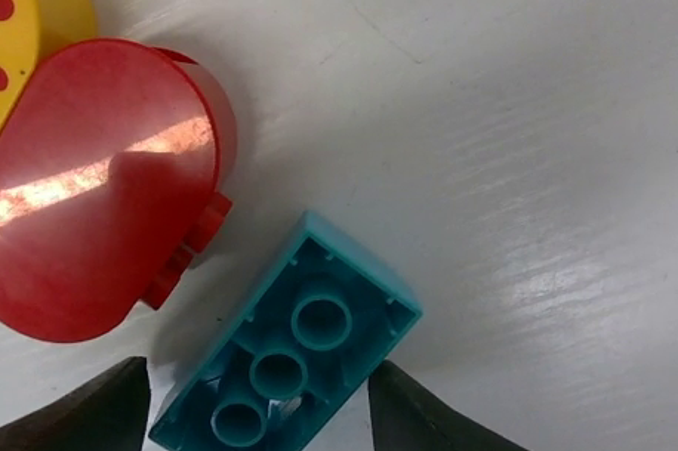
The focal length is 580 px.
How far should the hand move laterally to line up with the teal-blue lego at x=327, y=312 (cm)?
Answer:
1.7 centimetres right
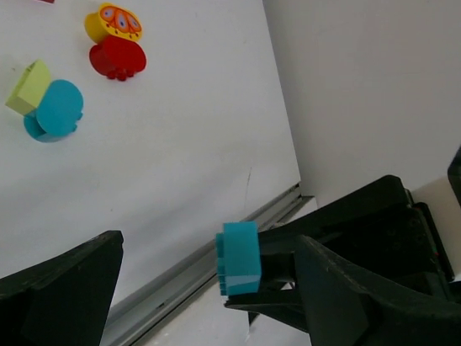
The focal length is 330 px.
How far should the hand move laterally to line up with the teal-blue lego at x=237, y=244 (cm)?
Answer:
1.6 centimetres right
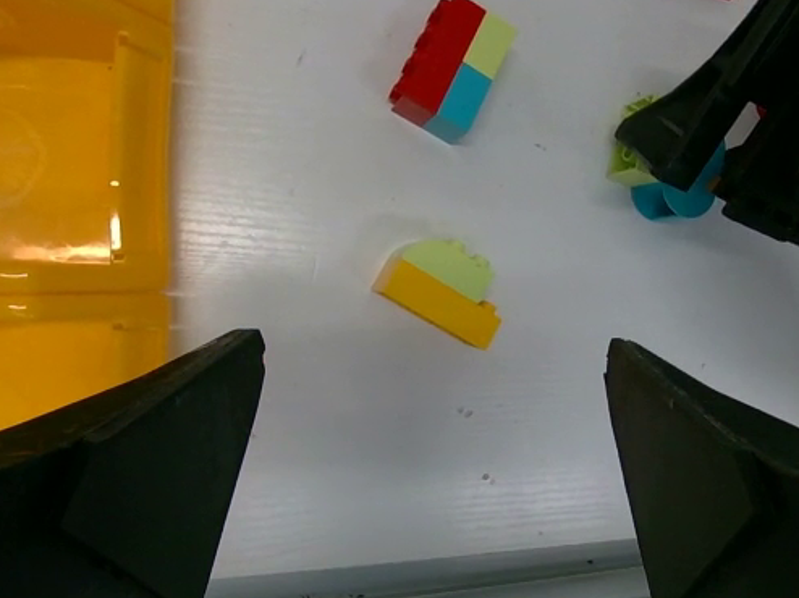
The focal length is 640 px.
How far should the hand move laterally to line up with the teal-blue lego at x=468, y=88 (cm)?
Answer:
1.1 centimetres right
